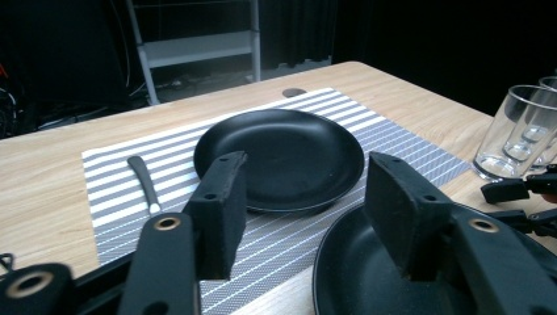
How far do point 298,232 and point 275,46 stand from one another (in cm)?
226.4

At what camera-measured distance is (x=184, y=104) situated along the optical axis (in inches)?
20.14

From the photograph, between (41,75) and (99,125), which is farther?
(41,75)

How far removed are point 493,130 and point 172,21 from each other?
189.6 cm

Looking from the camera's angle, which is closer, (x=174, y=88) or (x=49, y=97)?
(x=49, y=97)

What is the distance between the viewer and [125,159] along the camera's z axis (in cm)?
38.1

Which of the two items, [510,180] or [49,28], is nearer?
[510,180]

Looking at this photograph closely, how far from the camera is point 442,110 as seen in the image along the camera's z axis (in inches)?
20.44

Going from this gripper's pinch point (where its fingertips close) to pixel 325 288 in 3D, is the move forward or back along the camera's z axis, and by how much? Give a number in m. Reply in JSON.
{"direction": "forward", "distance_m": 0.101}

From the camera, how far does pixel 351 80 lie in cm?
62.0

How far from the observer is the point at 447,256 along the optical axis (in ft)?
0.229

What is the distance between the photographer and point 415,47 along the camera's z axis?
1.376m

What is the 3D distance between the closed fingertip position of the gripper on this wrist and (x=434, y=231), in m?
0.052

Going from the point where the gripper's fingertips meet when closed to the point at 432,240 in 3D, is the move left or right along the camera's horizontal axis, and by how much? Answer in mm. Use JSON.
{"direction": "right", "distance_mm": 30}

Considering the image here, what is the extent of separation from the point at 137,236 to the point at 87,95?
1.608m

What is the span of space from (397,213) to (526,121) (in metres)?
0.342

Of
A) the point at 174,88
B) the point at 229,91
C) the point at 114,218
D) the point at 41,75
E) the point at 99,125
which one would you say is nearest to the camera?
the point at 114,218

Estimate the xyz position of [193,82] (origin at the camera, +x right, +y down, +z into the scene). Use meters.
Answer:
(-0.638, -0.570, 2.118)

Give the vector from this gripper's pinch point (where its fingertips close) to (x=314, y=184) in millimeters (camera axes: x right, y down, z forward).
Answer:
(32, 23, 227)

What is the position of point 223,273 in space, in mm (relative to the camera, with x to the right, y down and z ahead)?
(-15, 32, 78)

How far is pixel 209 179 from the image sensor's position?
0.085 meters

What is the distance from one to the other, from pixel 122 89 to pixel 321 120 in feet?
4.657

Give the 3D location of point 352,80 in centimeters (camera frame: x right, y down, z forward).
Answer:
(15.9, -17.0, 62.1)

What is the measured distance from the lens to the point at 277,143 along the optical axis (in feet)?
1.321

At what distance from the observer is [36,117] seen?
1.525m

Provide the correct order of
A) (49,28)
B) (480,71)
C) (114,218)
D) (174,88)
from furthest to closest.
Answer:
1. (174,88)
2. (49,28)
3. (480,71)
4. (114,218)

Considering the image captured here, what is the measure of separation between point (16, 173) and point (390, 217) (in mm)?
450
